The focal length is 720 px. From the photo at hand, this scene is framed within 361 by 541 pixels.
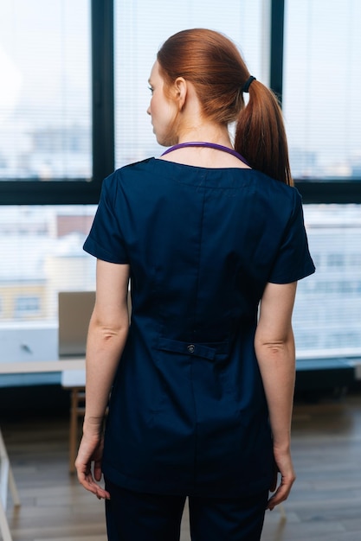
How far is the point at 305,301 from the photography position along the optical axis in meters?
4.18

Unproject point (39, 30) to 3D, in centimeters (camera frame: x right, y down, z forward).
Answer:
(-72, -122, 364)

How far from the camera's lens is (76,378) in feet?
10.8

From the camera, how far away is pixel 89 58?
3.74 m

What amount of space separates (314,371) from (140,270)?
295 cm

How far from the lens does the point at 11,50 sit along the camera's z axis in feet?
11.9

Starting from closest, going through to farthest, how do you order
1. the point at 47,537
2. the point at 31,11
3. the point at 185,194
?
the point at 185,194, the point at 47,537, the point at 31,11

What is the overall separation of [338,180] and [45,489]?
2353mm

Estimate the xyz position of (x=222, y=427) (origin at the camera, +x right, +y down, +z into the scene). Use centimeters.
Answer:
(8, 29, 131)

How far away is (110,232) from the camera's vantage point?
1280mm

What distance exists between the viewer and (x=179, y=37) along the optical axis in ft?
4.17

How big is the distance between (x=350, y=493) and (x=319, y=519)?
0.98 ft

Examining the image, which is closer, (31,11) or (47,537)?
(47,537)

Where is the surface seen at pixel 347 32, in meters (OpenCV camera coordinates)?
(0.95, -1.35, 4.06)

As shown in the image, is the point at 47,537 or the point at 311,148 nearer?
the point at 47,537

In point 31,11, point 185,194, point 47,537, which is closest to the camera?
point 185,194

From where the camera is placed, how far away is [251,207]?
127cm

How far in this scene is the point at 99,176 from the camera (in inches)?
151

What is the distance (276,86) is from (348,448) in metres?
1.95

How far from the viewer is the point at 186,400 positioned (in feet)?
4.28

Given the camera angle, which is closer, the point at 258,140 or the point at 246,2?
the point at 258,140

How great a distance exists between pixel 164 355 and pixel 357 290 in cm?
318

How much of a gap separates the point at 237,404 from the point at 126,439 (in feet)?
0.72
